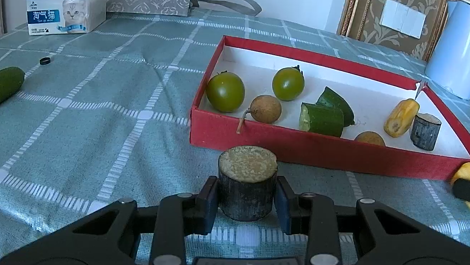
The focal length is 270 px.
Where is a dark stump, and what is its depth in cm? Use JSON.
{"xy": [247, 183], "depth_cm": 13.1}
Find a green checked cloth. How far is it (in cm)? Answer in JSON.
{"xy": [88, 131], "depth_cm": 19.2}
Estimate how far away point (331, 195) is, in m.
0.187
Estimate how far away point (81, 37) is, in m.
0.350
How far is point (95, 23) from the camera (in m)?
0.395
